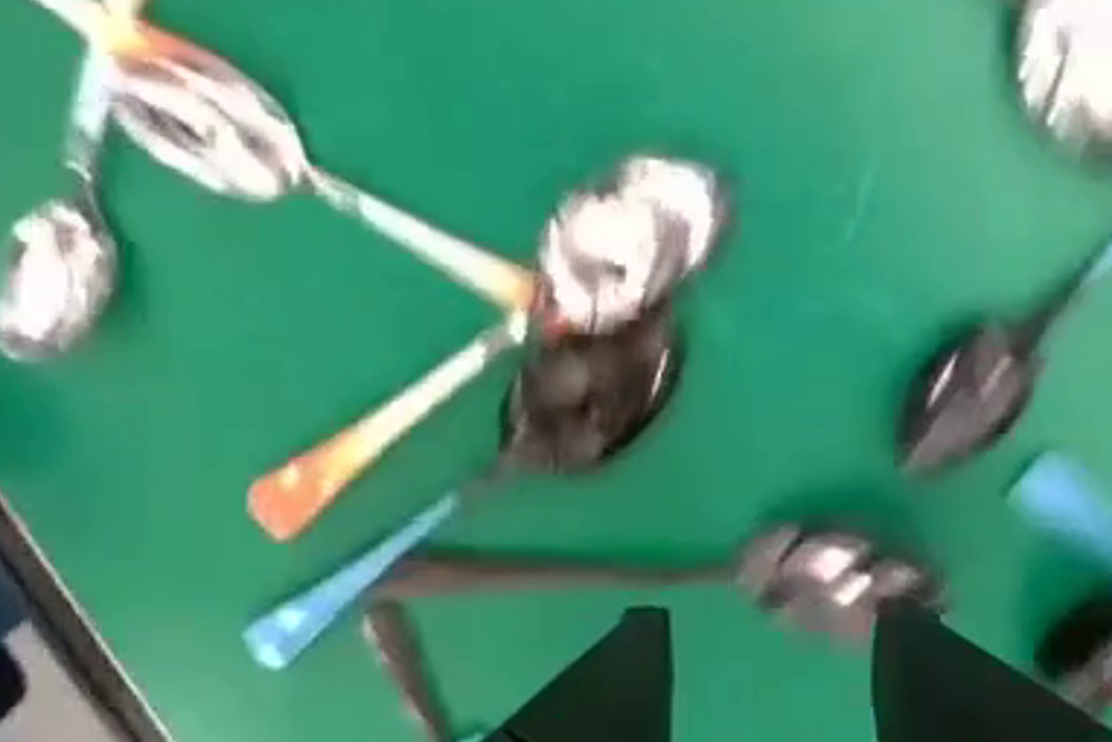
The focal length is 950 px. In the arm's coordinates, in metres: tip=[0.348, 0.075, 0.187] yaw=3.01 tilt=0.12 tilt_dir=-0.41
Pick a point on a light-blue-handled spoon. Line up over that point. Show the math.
Light-blue-handled spoon: pixel (973, 385)
Where the gripper would land: (777, 345)
Error right in the picture ≈ 0.061 m
Error up in the picture ≈ -0.010 m
Picture right, in the arm's axes = (cos(yaw), sin(yaw)) = (cos(3.01), sin(3.01)) = (-0.991, 0.131)
Picture up, in the arm's axes = (-sin(yaw), cos(yaw)) = (-0.131, -0.991)
Move = error right × picture right + error up × picture up = 0.061 × (-0.991, 0.131) + (-0.010) × (-0.131, -0.991) = (-0.059, 0.018) m
Target = tip + move = (0.348, 0.075) + (-0.059, 0.018) = (0.289, 0.093) m
Distance to move = √((-0.059)² + 0.018²) = 0.062 m
Lined up before moving (within 0.02 m)? 0.062 ≥ 0.02, so no
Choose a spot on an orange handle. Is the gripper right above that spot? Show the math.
Orange handle: pixel (295, 490)
Where the gripper would land: (777, 345)
Error right in the picture ≈ -0.163 m
Error up in the picture ≈ -0.052 m
Picture right, in the arm's axes = (cos(yaw), sin(yaw)) = (cos(3.01), sin(3.01)) = (-0.991, 0.131)
Picture up, in the arm's axes = (-sin(yaw), cos(yaw)) = (-0.131, -0.991)
Move = error right × picture right + error up × picture up = -0.163 × (-0.991, 0.131) + (-0.052) × (-0.131, -0.991) = (0.168, 0.030) m
Target = tip + move = (0.348, 0.075) + (0.168, 0.030) = (0.516, 0.105) m
Distance to move = √(0.168² + 0.030²) = 0.171 m
Lined up (within 0.02 m)? 0.171 ≥ 0.02, so no
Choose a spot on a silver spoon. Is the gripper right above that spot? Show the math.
Silver spoon: pixel (56, 283)
Where the gripper would land: (777, 345)
Error right in the picture ≈ -0.226 m
Error up in the picture ≈ 0.020 m
Picture right, in the arm's axes = (cos(yaw), sin(yaw)) = (cos(3.01), sin(3.01)) = (-0.991, 0.131)
Picture up, in the arm's axes = (-sin(yaw), cos(yaw)) = (-0.131, -0.991)
Move = error right × picture right + error up × picture up = -0.226 × (-0.991, 0.131) + 0.020 × (-0.131, -0.991) = (0.221, -0.049) m
Target = tip + move = (0.348, 0.075) + (0.221, -0.049) = (0.569, 0.026) m
Distance to move = √(0.221² + (-0.049)²) = 0.226 m
Lined up (within 0.02 m)? 0.226 ≥ 0.02, so no
